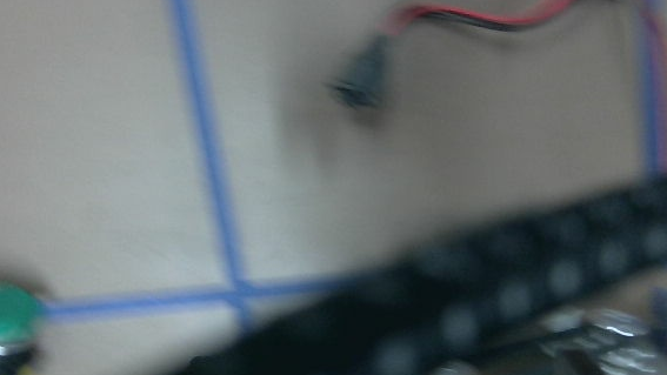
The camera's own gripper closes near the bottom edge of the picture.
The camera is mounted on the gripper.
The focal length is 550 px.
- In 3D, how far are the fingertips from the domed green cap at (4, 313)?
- That's about 235 mm.
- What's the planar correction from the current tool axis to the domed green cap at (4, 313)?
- You'd move 194 mm left and 35 mm down.
